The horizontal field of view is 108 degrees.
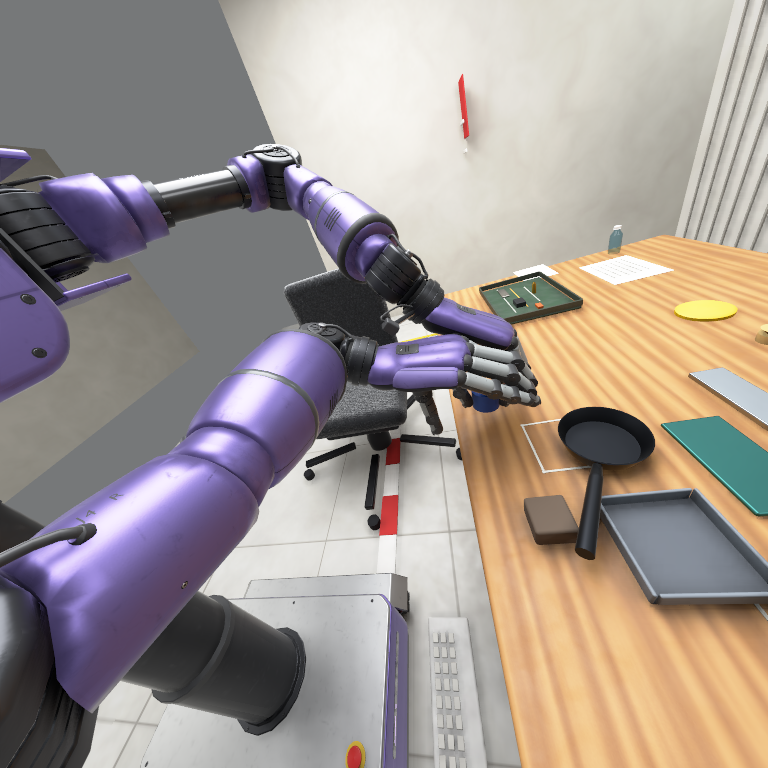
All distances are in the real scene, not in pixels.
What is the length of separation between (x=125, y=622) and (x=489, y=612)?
1164 mm

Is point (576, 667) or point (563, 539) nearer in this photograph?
point (576, 667)

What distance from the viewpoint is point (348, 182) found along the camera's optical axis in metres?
2.756

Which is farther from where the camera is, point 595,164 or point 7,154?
point 595,164

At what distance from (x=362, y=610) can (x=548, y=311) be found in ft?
3.702

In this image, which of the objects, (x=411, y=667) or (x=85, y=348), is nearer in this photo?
(x=411, y=667)

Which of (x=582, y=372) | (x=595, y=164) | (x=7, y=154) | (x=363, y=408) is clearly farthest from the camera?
(x=595, y=164)

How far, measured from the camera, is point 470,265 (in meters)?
3.113

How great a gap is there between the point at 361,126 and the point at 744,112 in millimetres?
2570

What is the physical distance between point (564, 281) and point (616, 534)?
1076 mm

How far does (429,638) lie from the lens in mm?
933

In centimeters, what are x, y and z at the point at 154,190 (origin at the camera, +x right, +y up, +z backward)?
(-45.0, 38.0, -54.0)

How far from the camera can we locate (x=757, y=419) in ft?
1.539

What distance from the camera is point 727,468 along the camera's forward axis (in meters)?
0.426

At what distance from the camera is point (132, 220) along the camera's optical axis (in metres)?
0.512

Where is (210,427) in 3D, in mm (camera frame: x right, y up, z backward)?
(-154, -39, -245)

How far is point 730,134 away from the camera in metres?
1.646

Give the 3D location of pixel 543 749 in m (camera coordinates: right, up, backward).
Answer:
(0.164, -0.376, -0.283)

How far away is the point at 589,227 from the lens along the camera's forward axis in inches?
111.00

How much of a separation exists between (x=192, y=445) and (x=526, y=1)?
3619 millimetres

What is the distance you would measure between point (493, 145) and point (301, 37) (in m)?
1.804

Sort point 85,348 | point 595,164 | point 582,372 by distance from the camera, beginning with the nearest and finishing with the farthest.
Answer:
point 582,372
point 595,164
point 85,348

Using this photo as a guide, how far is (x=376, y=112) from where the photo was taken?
8.025 ft
